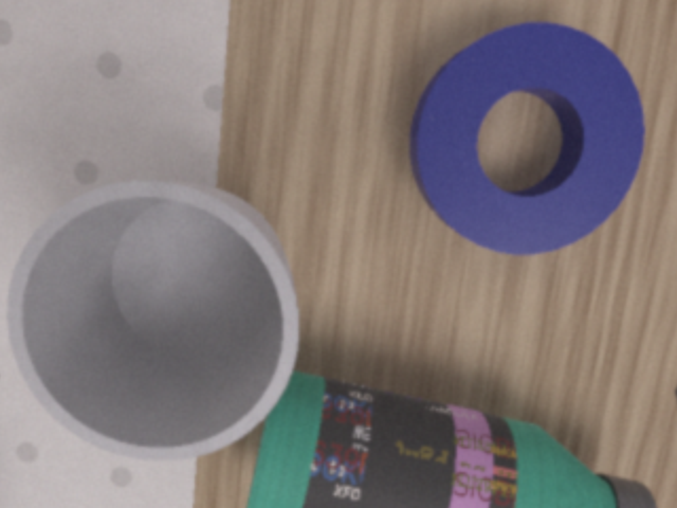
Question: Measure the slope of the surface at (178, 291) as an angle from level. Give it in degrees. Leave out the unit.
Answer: 0

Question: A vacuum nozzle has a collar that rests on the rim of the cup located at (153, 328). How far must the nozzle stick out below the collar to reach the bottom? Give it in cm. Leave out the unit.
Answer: 5.7

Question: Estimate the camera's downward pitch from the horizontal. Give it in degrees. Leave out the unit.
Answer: 80

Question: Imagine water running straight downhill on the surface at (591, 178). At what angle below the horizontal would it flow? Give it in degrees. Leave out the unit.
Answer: 0

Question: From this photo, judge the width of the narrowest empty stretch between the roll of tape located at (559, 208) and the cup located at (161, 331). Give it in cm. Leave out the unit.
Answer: 4.7

